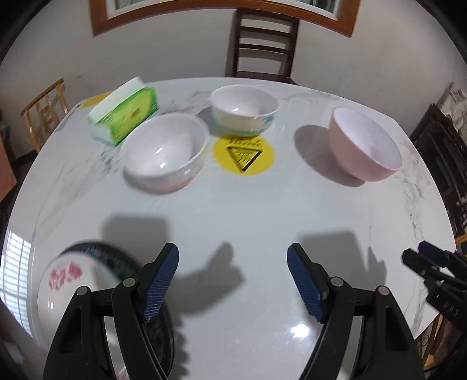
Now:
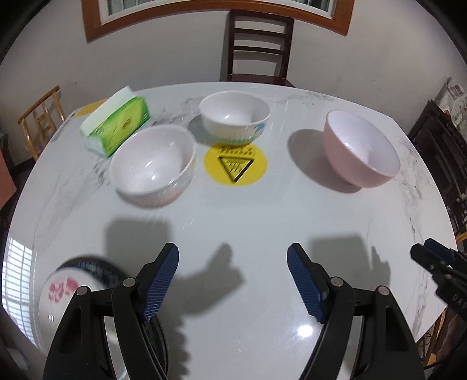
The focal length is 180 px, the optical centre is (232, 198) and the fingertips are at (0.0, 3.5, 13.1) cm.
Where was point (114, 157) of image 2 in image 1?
[125, 143]
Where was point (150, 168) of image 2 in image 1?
[160, 155]
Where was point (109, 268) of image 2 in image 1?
[115, 253]
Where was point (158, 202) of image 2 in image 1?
[168, 186]
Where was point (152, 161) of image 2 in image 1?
[162, 148]
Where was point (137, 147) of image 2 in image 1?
[149, 134]
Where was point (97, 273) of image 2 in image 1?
[102, 258]
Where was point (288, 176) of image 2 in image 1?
[293, 168]
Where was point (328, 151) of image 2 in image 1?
[333, 146]
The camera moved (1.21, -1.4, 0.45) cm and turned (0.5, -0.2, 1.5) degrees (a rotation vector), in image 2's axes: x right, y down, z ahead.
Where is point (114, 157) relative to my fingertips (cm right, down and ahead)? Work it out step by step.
Same point in image 1: (125, 143)
Lens distortion: too large to triangulate
Depth ≈ 19.2 cm
Right of the camera ≈ -15.3 cm
Down from the camera ≈ -5.2 cm
From the fingertips = (right, down, depth) - fingertips = (-15.3, -5.2, 19.2) - (0.0, 3.5, 13.1) = (-15.3, -8.7, 6.1) cm
Between the fingers? no
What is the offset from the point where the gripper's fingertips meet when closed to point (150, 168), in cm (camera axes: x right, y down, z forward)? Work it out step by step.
Same point in image 1: (160, 155)
Lens distortion: small
With the camera's turn undone = (160, 155) rotated by (-0.5, 0.2, -1.5) degrees = (160, 159)
Parallax in x = 160 - 150 = 10 px
Pixels from centre = 160 - 232 = -72 px
Depth = (focal length * move right - pixels from centre * move ahead) / parallax = (180 * 1.21 - (-72) * 0.45) / 10 = (217.8 - (-32.4)) / 10 = 250.2 / 10 = 25.0 cm
Right of the camera ≈ -12.4 cm
Down from the camera ≈ -4.6 cm
From the fingertips = (right, down, depth) - fingertips = (-12.4, -4.6, 25.0) - (0.0, 3.5, 13.1) = (-12.4, -8.1, 11.9) cm
Between the fingers? no
